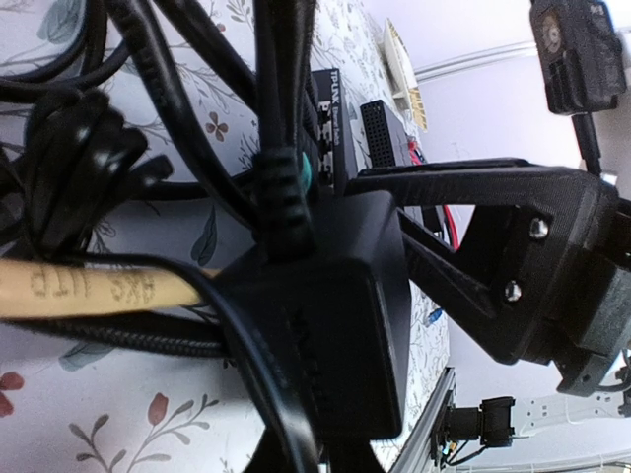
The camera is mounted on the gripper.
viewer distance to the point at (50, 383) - 0.066 m
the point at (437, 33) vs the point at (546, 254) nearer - the point at (546, 254)
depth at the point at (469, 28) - 0.609 m
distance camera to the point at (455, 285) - 0.104 m
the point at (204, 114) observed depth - 0.139 m
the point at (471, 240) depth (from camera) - 0.137 m
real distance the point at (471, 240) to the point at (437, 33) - 0.709 m
